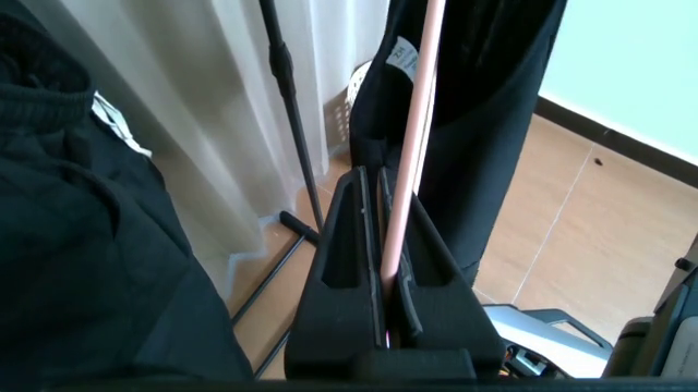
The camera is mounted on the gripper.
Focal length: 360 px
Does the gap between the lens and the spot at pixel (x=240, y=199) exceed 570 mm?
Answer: yes
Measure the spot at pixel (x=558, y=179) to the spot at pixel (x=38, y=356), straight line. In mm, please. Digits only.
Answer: 1532
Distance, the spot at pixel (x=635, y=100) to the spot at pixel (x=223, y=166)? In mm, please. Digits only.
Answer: 1385
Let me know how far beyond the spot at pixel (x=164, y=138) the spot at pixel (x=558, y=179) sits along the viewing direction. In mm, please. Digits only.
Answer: 732
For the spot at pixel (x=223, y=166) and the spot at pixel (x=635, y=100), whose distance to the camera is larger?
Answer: spot at pixel (x=635, y=100)
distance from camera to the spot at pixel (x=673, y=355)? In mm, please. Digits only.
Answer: 279
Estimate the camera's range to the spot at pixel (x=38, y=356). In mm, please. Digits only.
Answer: 218
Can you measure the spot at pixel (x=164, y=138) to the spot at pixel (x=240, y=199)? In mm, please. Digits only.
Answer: 413
